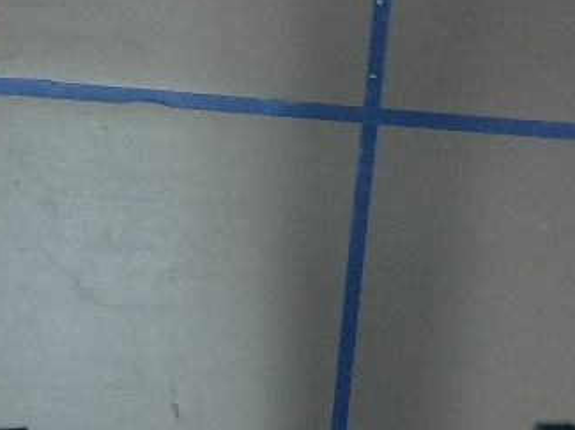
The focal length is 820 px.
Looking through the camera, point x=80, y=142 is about 48.1 cm away.
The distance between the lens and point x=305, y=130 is 49.0 cm.
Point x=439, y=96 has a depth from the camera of 49.2 cm.
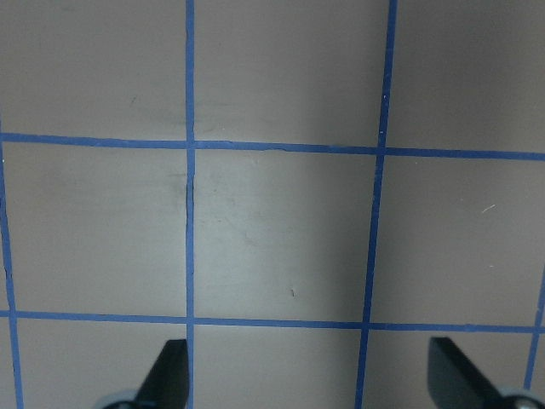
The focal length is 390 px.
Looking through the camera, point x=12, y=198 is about 50.5 cm away.
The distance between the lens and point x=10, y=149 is 49.4 cm.
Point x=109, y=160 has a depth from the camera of 49.8 cm.
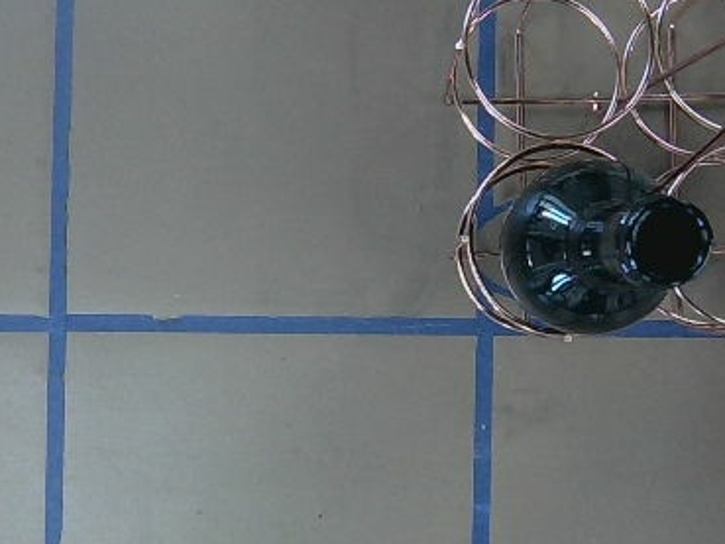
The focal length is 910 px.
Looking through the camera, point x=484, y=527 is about 51.4 cm away.
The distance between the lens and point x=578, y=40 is 52.4 cm.
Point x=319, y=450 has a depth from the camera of 52.0 cm.
